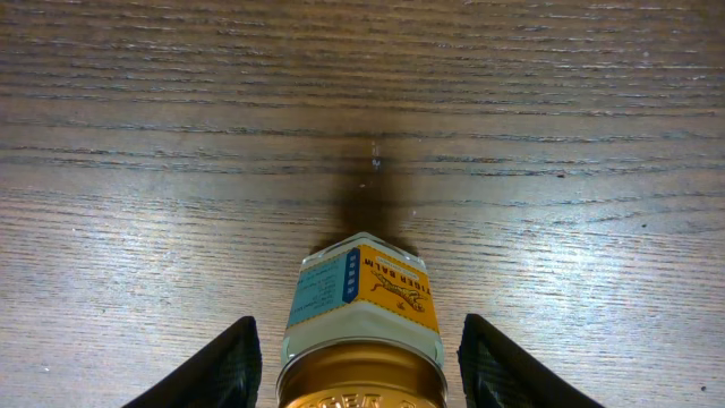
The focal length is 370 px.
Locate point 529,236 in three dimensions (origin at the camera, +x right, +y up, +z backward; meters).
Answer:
(0.053, -0.010, -0.118)

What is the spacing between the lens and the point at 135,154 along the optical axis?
0.11 m

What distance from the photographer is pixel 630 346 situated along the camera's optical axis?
141 mm

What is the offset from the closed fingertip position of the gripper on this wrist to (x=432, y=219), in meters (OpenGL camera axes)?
(0.022, 0.029, -0.021)

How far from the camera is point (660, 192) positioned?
0.11 metres

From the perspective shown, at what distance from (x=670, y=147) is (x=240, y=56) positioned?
0.12 metres

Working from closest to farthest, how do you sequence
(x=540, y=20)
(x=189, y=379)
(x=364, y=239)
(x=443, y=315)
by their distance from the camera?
(x=189, y=379)
(x=540, y=20)
(x=364, y=239)
(x=443, y=315)

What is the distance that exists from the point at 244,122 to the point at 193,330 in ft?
0.29

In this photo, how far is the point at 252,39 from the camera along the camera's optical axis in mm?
93

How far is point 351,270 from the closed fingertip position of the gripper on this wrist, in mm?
17

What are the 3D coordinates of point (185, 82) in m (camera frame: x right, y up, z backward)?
(-0.048, 0.033, -0.098)

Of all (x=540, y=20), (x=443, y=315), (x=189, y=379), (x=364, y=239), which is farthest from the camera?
(x=443, y=315)

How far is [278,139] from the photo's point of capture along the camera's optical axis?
0.345 ft

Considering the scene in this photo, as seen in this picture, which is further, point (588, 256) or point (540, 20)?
point (588, 256)

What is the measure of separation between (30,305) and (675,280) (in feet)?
0.77

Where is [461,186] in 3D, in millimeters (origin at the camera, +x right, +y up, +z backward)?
(29, 5, -111)

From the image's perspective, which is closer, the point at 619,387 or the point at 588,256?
the point at 588,256

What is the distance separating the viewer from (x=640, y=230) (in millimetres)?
116

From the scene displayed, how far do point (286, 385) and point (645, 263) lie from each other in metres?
0.12

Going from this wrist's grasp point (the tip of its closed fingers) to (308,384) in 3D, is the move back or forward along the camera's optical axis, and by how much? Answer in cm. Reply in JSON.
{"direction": "back", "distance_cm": 2.2}

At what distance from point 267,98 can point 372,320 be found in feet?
0.21

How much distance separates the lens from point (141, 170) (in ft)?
0.36

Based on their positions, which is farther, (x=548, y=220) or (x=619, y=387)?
(x=619, y=387)

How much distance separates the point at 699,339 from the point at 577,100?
11.3 cm

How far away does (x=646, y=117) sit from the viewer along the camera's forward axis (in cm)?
10.0

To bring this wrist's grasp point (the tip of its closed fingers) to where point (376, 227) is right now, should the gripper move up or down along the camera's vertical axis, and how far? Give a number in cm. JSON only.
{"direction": "up", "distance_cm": 2.6}

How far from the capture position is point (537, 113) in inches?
3.94
